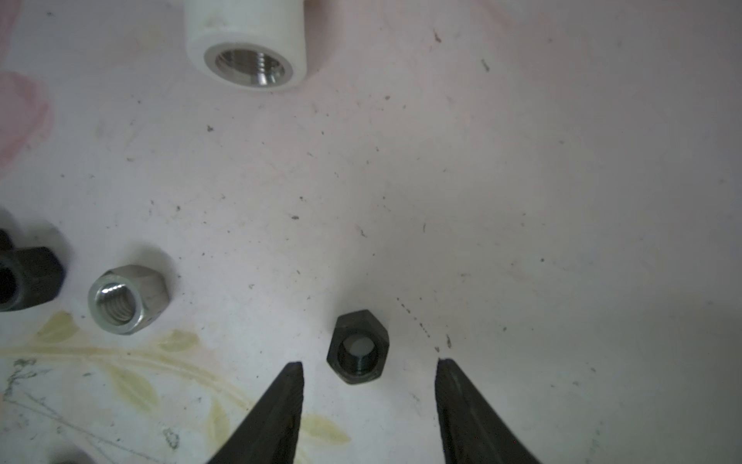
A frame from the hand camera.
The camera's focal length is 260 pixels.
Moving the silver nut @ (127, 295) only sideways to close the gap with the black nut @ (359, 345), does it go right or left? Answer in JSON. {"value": "right"}
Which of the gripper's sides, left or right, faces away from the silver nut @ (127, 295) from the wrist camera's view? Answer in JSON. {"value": "right"}
